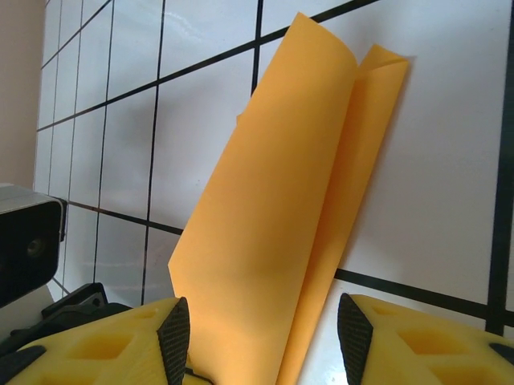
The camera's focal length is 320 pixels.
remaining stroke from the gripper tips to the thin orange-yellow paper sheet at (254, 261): 0.021m
